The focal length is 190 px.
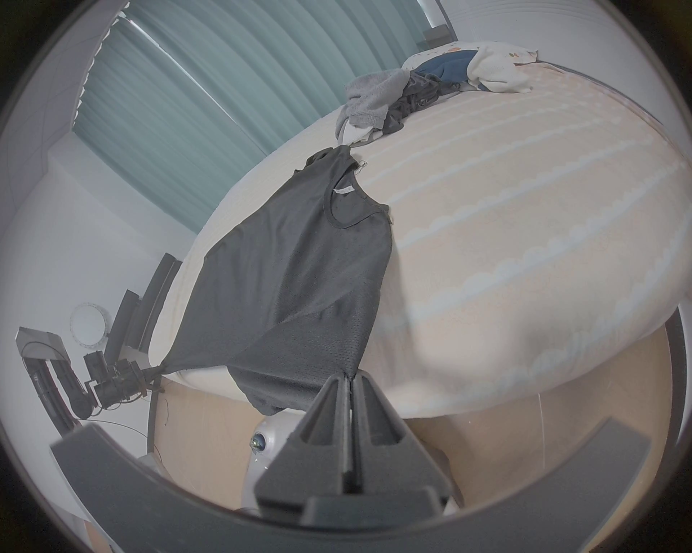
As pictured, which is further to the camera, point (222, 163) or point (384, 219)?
point (222, 163)

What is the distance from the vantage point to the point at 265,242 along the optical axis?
1.083 feet

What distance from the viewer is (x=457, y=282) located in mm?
140

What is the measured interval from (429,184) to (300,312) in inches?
8.67

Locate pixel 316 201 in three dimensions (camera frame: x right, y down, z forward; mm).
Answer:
(-49, -128, 304)

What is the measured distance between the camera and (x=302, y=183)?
0.384 meters

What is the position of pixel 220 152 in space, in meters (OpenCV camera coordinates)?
(-1.181, -1.170, 1.357)

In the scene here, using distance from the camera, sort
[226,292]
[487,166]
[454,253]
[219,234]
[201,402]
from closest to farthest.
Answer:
1. [454,253]
2. [487,166]
3. [226,292]
4. [219,234]
5. [201,402]

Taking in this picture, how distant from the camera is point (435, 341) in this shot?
0.129 metres

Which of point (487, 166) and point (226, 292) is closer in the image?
point (487, 166)

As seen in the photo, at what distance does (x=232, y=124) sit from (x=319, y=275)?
1858 mm

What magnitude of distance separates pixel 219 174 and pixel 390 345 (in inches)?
87.86

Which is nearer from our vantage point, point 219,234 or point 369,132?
point 369,132

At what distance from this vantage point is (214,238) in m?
0.688

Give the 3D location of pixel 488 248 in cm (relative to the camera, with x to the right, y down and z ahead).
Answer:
(12.4, -2.4, 13.6)

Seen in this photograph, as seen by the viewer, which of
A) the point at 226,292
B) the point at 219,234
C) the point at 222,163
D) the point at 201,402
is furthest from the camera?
the point at 222,163

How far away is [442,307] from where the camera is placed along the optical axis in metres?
0.138

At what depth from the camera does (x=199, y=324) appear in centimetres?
33.6

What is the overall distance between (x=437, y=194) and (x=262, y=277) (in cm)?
27.0

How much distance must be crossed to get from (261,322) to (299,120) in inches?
65.89

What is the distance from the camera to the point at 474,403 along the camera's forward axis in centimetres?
10.4

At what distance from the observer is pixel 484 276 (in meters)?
0.129

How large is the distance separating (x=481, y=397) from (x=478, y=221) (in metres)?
0.152
